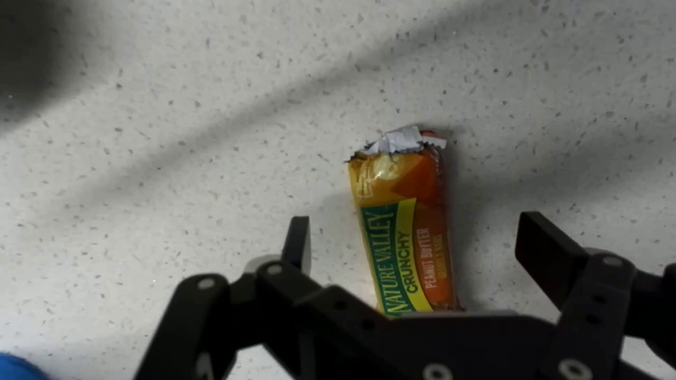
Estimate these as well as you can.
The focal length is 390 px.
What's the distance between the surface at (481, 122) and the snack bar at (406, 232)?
6.2 cm
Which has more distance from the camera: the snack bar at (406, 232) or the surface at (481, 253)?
The surface at (481, 253)
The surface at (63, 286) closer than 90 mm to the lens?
No
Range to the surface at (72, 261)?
20.7 cm
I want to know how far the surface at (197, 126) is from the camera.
17.6 cm
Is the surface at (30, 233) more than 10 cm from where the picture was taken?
Yes
